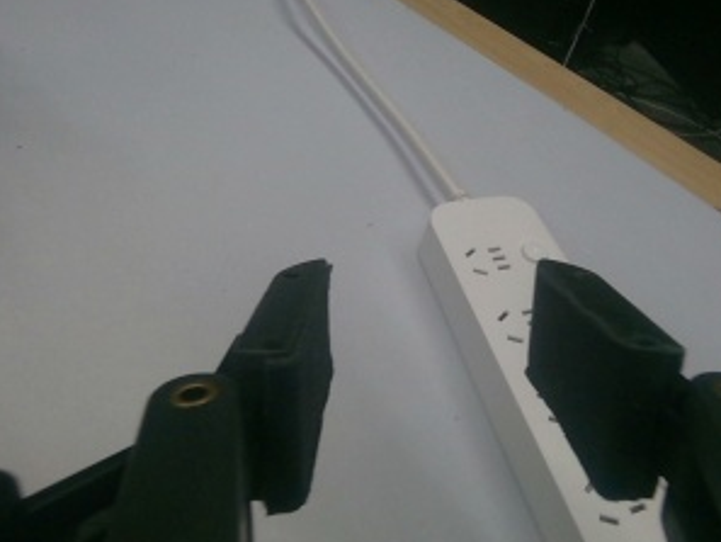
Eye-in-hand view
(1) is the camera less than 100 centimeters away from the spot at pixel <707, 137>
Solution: no
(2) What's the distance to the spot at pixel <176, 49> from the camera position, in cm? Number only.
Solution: 41.8
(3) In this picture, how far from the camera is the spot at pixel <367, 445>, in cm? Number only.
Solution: 23.8
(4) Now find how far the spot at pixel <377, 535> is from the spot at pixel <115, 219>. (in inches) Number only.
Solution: 8.6
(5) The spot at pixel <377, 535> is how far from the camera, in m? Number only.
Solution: 0.215
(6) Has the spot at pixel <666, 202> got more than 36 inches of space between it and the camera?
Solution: no
